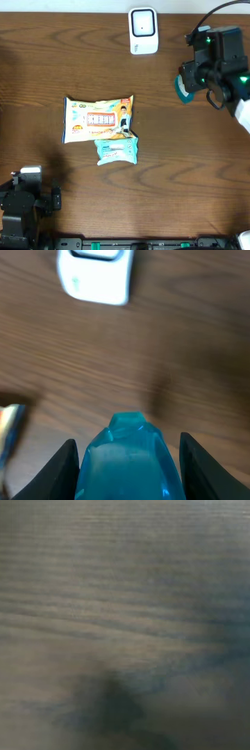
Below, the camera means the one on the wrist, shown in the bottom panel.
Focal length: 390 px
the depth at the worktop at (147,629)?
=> ~20.1 centimetres
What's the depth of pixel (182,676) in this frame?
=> ~18.8 centimetres
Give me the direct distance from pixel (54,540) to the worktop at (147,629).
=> ~8.3 centimetres
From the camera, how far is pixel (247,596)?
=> ~19.7 centimetres
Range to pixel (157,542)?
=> ~22.0 centimetres
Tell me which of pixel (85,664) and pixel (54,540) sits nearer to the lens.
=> pixel (85,664)
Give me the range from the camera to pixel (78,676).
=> ~19.9 centimetres
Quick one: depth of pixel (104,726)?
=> ~18.7 centimetres
